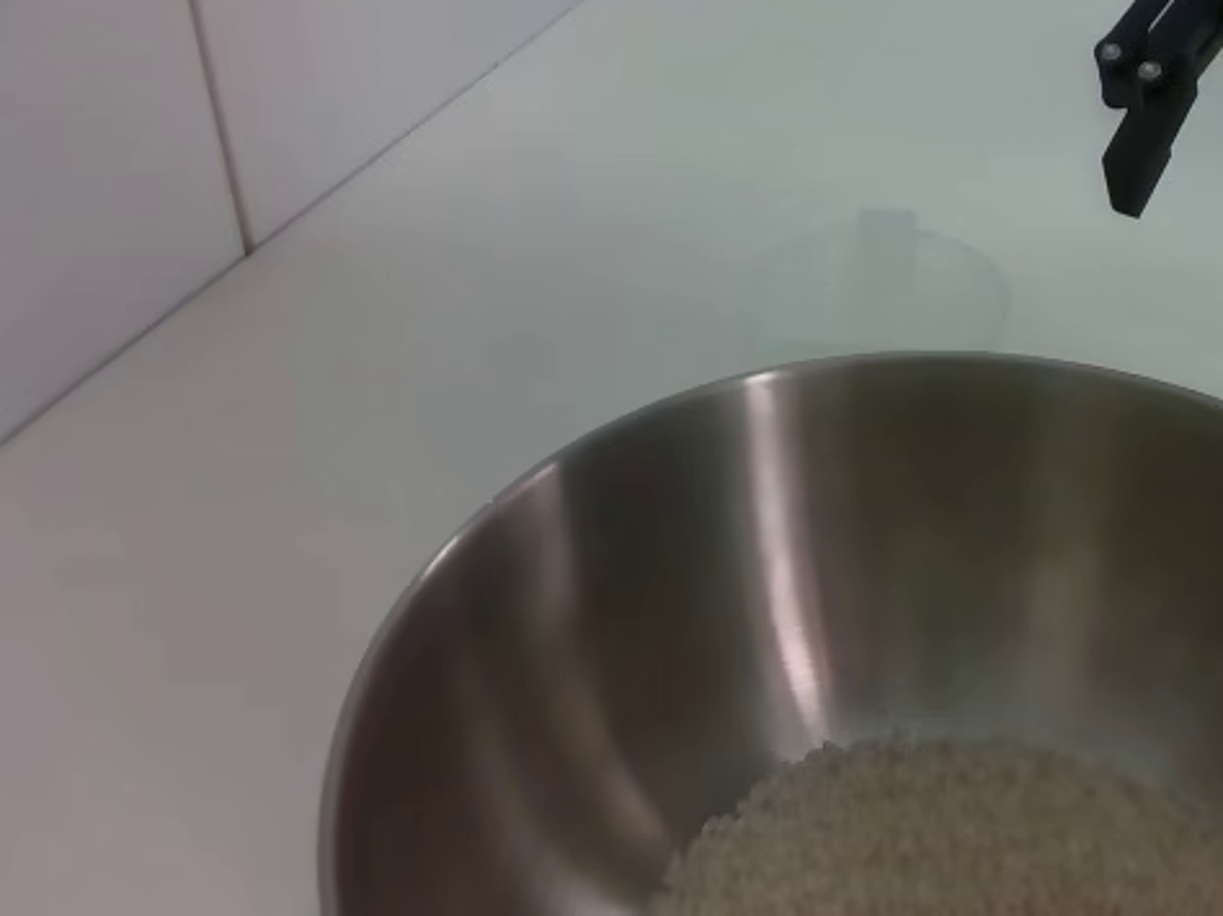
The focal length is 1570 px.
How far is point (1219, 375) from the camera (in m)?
0.51
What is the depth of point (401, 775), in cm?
27.9
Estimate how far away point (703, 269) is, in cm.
56.4
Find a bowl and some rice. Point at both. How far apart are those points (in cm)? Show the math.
Bowl: pixel (775, 558), depth ≈ 36.8 cm
Rice: pixel (979, 842), depth ≈ 35.4 cm
Difference in the image plane ≈ 7.6 cm
Depth difference = 36.8 - 35.4 = 1.4 cm
Total distance = sqrt(difference in the image plane^2 + depth difference^2) = sqrt(7.6^2 + 1.4^2) = 7.7 cm
